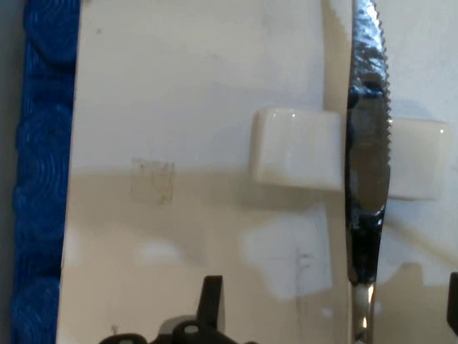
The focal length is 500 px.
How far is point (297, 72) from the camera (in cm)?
21.3
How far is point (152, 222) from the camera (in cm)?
22.3
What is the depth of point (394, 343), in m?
0.222
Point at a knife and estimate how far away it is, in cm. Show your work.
Position in the image: (367, 177)
Opposite edges: (345, 184), (388, 184)
Size in pixels = 388 − 345 = 43 px
Real size ≈ 1.6 cm
Depth = focal length × real size ÷ size in pixels = 500 × 1.6 ÷ 43 = 18.6 cm
